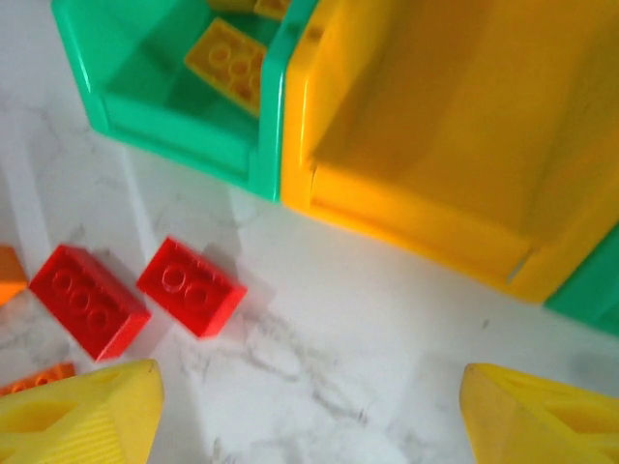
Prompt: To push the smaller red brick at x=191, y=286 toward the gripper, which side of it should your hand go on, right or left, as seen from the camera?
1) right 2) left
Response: 2

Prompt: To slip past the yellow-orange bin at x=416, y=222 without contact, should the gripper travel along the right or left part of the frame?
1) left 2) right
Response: 1

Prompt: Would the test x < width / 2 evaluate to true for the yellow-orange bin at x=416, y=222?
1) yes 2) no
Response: 2

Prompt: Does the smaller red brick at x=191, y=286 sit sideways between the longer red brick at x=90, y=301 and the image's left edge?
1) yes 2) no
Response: 2

